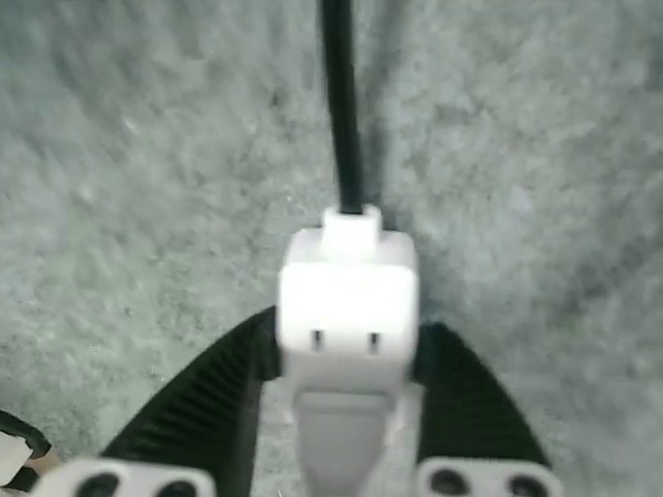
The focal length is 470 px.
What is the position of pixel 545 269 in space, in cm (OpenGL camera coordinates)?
(4.3, -0.4, -9.7)

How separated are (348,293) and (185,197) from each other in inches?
1.71

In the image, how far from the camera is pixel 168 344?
0.452 ft

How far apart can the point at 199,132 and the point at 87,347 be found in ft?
0.296

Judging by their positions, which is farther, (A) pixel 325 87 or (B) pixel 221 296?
(B) pixel 221 296

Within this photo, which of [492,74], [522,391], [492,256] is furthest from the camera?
[522,391]

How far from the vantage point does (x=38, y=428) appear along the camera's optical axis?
18.2cm

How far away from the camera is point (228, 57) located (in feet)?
0.282

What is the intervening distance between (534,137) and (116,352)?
0.131 metres

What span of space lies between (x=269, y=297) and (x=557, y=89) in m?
0.078

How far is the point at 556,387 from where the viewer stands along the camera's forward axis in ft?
0.380

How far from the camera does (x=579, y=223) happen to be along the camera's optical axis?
0.294 ft

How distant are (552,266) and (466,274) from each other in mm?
17

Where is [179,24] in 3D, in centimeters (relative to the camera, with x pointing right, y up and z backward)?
(-2.9, 4.0, -8.4)

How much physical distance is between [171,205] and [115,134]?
1.9cm

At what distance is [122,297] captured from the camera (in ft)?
0.427

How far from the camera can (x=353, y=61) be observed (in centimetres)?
8.2

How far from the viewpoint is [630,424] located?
0.118 m

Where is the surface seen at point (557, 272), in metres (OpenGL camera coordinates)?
(0.045, -0.005, -0.097)

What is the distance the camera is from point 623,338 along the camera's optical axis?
103 millimetres

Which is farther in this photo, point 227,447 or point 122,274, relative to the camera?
point 122,274

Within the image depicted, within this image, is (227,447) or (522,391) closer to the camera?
(227,447)

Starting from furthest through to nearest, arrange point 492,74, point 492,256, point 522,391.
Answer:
point 522,391
point 492,256
point 492,74
